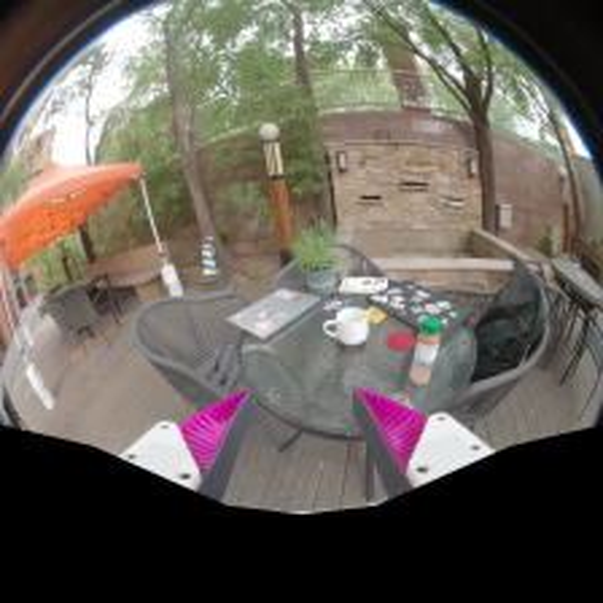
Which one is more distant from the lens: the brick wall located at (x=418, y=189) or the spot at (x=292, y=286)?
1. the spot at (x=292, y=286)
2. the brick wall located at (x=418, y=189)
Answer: 2. the brick wall located at (x=418, y=189)
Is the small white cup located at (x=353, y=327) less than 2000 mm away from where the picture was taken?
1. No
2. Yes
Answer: 2. Yes
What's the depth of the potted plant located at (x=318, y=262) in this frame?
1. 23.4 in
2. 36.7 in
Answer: 2. 36.7 in
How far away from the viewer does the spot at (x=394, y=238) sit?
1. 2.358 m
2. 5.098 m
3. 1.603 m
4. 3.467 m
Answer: 4. 3.467 m
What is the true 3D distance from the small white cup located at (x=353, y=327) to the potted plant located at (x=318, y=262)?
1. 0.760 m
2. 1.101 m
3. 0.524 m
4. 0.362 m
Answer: 4. 0.362 m
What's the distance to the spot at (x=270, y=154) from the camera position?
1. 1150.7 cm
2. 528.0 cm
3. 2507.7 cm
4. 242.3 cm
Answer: 4. 242.3 cm
